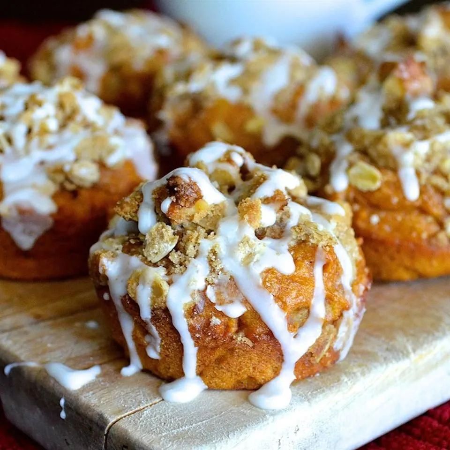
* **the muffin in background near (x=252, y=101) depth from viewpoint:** 42 cm.
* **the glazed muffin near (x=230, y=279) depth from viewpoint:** 29 cm.
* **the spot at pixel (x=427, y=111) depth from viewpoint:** 36 cm.
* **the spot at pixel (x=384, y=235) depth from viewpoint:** 35 cm.
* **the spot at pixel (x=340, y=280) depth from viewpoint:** 30 cm.
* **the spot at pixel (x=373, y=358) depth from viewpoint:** 31 cm.
